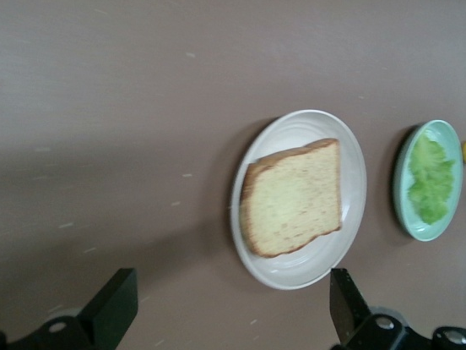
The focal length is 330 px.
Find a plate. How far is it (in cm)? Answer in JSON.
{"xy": [296, 270], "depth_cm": 38.0}
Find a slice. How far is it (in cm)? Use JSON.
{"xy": [290, 197], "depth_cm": 35.5}
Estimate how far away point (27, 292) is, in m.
0.236
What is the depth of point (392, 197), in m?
0.514
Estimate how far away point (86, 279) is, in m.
0.259
